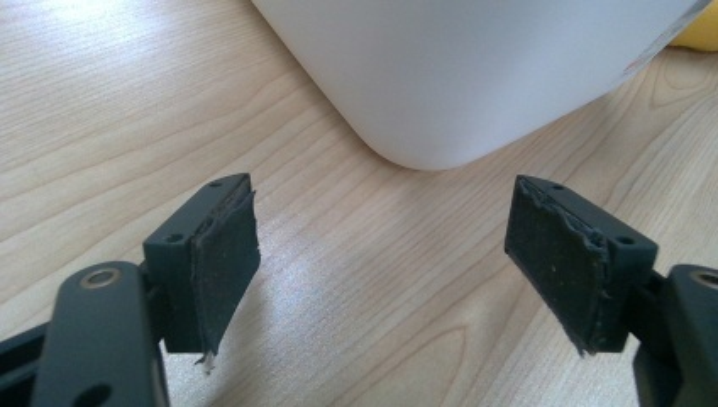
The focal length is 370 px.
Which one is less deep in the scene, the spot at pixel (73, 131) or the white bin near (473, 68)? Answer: the white bin near (473, 68)
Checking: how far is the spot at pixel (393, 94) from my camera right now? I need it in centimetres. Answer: 11.5 centimetres
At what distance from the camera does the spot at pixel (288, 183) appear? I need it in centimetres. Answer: 14.1 centimetres
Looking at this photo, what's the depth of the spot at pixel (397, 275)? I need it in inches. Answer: 5.1 inches
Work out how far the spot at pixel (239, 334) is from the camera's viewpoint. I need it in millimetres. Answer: 112 millimetres
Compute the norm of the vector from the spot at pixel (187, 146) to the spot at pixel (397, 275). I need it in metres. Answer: 0.093 metres
